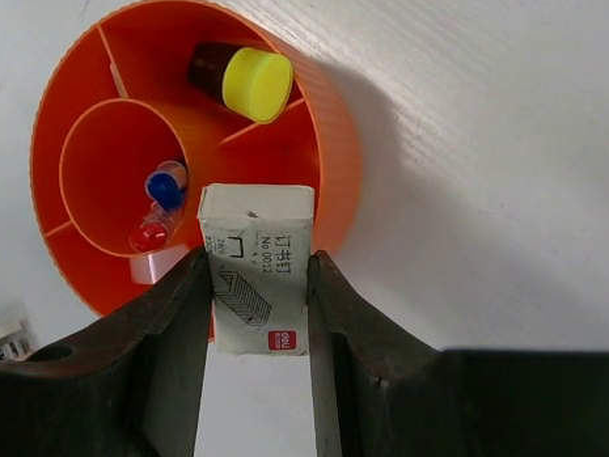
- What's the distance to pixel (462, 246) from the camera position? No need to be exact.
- around 27 centimetres
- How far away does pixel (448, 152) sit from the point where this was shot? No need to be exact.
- around 27 centimetres
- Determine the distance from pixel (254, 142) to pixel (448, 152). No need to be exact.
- around 11 centimetres
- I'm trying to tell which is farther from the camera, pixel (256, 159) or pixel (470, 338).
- pixel (470, 338)
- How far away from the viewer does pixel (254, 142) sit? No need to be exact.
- around 21 centimetres
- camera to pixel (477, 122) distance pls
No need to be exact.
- around 26 centimetres
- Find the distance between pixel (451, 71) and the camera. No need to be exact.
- around 26 centimetres
